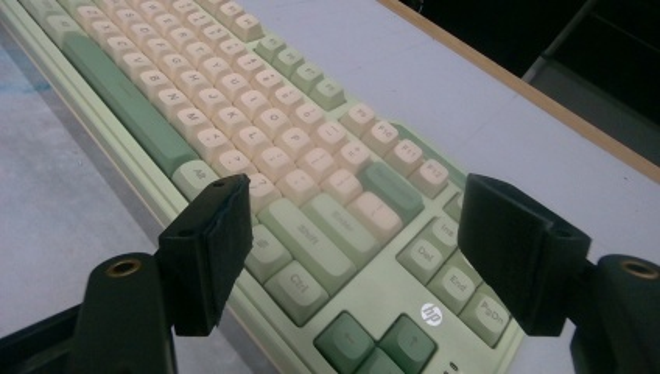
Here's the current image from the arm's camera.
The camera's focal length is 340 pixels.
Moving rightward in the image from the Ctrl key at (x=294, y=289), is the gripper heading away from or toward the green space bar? away from
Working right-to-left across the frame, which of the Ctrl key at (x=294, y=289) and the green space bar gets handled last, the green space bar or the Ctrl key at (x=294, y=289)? the green space bar
